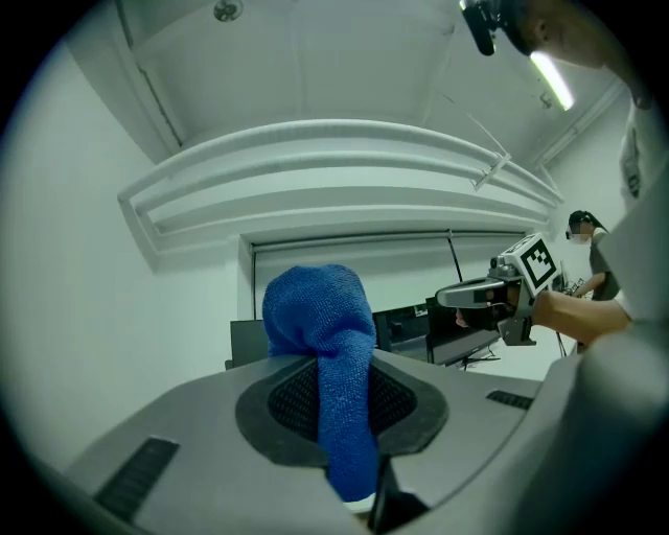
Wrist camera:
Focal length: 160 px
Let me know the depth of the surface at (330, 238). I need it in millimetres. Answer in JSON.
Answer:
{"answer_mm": 1209}
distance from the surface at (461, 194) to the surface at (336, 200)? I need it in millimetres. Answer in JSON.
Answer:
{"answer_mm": 1118}
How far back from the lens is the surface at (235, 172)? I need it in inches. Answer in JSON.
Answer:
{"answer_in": 29.0}
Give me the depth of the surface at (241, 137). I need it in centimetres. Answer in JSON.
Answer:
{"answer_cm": 55.4}
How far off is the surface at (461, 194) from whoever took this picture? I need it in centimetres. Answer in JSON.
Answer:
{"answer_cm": 110.6}
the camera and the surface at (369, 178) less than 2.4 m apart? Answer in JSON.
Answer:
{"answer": true}
